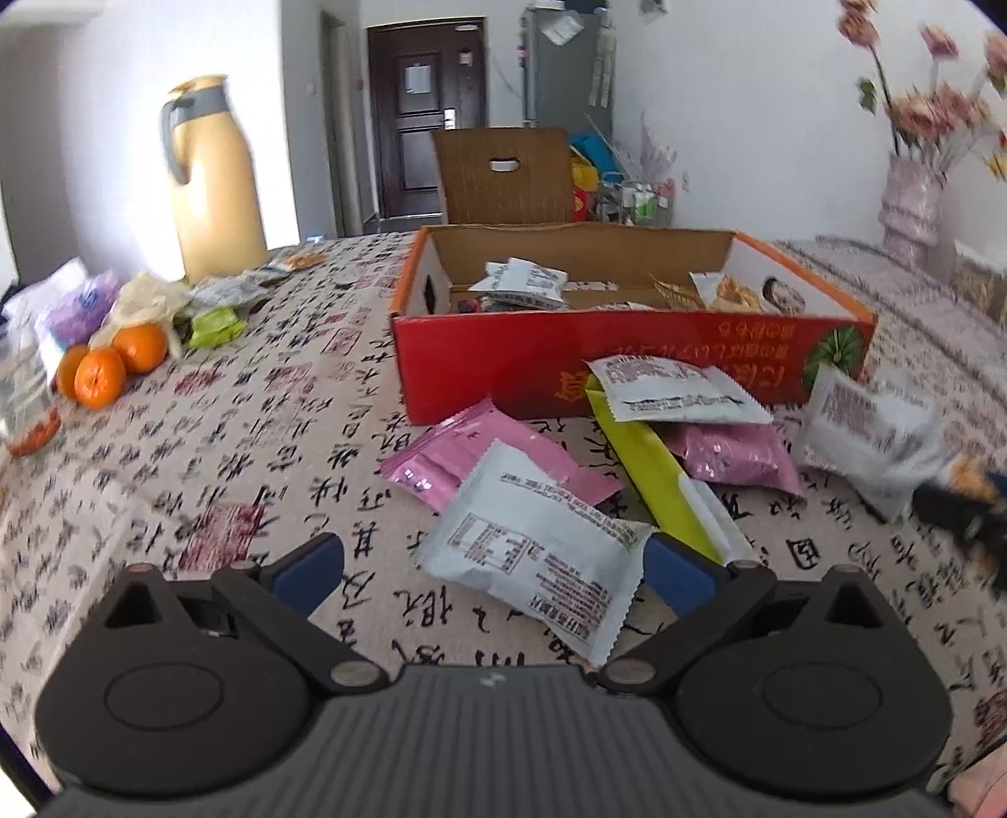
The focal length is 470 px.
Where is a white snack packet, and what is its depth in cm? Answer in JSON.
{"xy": [515, 538], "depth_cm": 16.5}
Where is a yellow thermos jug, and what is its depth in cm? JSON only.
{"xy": [214, 200], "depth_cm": 50.1}
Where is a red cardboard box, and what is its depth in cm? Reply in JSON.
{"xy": [522, 359], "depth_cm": 24.7}
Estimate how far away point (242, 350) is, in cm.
37.1
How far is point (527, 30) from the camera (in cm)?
221.5
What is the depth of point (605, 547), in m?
0.167
